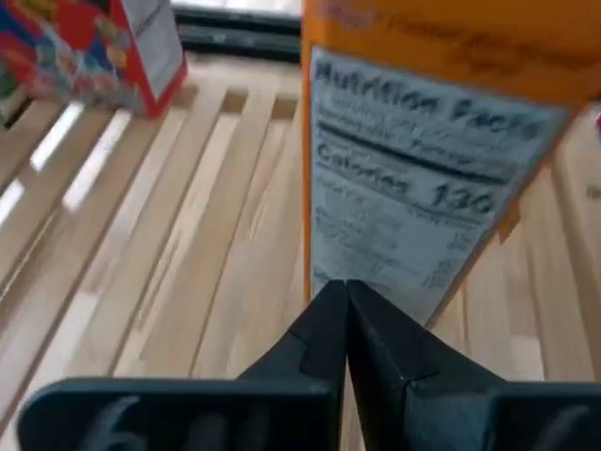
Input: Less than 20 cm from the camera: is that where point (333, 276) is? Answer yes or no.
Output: yes
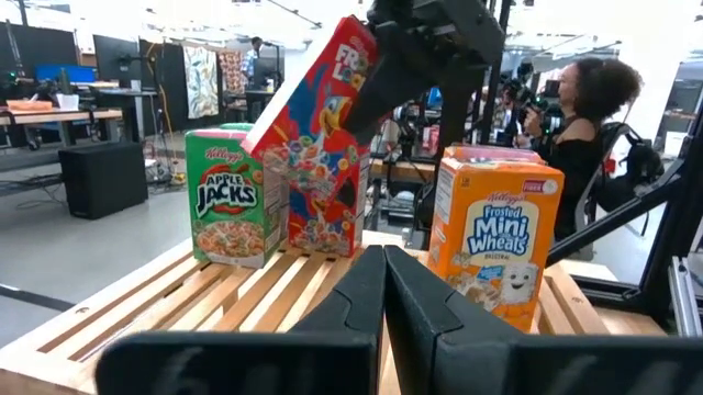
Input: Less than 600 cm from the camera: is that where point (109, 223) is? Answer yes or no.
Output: yes
